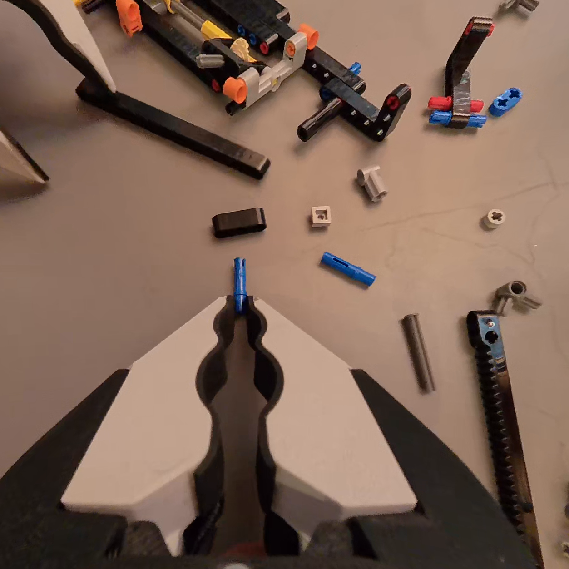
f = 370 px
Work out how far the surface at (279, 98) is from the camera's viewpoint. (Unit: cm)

19.6

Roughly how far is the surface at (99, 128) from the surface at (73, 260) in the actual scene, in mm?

70

